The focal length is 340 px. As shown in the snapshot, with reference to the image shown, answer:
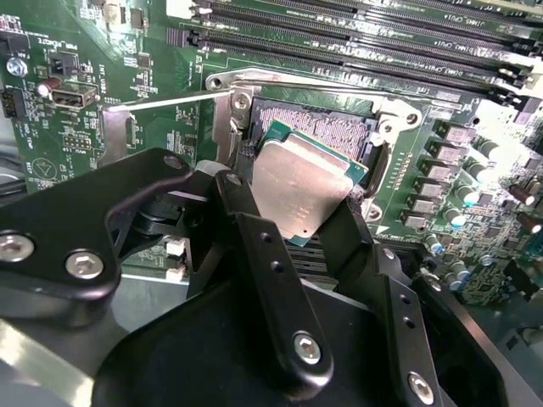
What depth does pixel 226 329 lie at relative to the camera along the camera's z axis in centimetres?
7.0

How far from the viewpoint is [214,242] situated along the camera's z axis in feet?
0.332

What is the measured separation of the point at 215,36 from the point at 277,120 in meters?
0.043

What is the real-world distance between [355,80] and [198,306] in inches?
4.84

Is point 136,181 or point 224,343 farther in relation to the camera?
point 136,181

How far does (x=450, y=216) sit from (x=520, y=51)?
85 millimetres

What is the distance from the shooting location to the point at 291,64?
147mm

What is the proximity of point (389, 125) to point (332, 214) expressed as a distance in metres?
0.051

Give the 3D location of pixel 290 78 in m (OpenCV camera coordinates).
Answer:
(0.009, -0.054, 0.149)

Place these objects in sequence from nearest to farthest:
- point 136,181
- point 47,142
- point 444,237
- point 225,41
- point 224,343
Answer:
point 224,343, point 136,181, point 225,41, point 47,142, point 444,237

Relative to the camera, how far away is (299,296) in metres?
0.076

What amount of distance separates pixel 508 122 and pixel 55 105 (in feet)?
0.716

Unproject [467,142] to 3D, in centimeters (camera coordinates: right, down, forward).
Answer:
(9.9, -3.0, 16.8)

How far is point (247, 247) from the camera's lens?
84 millimetres

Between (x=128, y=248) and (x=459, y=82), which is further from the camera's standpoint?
(x=459, y=82)

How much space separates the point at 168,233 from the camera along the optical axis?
0.113 metres

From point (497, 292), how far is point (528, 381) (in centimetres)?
6.0

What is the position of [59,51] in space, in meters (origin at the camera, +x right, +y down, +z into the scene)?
(-0.091, -0.065, 0.144)

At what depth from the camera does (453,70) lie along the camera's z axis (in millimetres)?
149

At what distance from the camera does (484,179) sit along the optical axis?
16.9 cm

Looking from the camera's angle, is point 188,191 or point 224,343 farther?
point 188,191

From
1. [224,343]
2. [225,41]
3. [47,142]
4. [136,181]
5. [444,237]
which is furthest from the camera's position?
[444,237]

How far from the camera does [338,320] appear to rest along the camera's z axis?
0.274 ft
